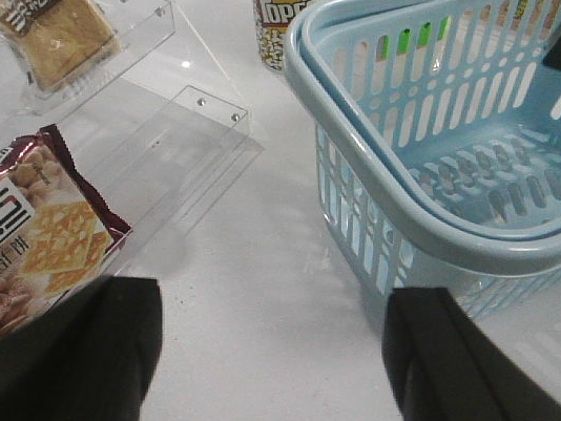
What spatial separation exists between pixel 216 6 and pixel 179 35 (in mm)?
77

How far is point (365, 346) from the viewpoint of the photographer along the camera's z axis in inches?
15.85

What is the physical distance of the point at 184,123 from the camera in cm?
55.6

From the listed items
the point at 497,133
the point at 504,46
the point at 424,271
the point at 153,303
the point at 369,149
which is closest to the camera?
the point at 153,303

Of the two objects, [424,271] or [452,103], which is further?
[452,103]

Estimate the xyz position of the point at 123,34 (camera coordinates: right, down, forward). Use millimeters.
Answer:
(-136, -152, 444)

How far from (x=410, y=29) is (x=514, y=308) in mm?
236

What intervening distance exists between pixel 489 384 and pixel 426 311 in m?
0.02

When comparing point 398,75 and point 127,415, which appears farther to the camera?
point 398,75

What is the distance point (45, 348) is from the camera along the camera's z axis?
0.267 feet

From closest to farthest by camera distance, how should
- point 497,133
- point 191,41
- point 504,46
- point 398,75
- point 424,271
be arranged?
1. point 424,271
2. point 398,75
3. point 504,46
4. point 497,133
5. point 191,41

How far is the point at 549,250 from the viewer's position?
0.24 m

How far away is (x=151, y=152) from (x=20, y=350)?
46.7 cm

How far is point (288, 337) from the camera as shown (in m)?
0.41

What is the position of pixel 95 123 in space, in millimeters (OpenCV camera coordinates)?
(-201, -95, 558)

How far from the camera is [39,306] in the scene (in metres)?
0.39

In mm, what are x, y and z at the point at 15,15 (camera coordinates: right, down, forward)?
(-192, -141, 372)

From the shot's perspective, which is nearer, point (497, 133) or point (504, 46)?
point (504, 46)

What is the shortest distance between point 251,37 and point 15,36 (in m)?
0.33

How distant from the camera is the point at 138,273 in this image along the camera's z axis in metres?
0.45

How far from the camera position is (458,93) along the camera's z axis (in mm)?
467

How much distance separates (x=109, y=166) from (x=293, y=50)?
0.27 meters

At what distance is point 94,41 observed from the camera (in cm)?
42.3
